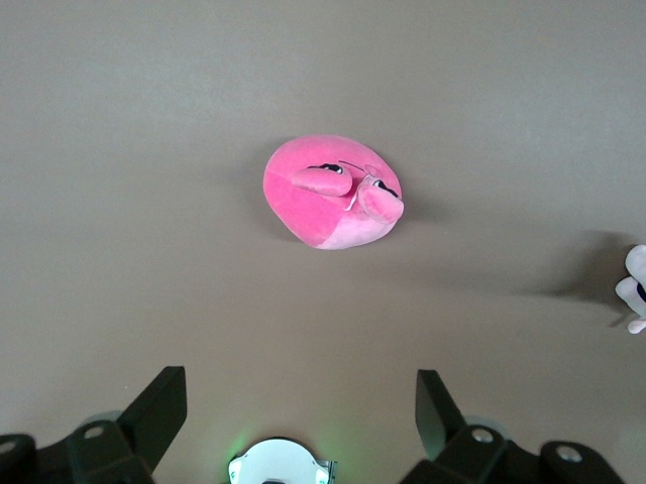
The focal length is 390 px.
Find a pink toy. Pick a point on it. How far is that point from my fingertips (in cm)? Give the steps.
Where the fingertips would meet: pixel (301, 394), depth ≈ 16.4 cm
Pink toy: pixel (335, 194), depth ≈ 40.6 cm
Forward = object depth - fingertip depth = 40.6 - 16.4 = 24.2 cm
Right of the fingertips ≈ 2.0 cm
Down from the fingertips ≈ -11.6 cm
Distance = √(forward² + right² + down²) = √(24.2² + 2.0² + (-11.6)²) = 26.9 cm
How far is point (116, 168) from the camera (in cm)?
57.2
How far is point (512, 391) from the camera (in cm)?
65.9
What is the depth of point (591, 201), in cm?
57.6
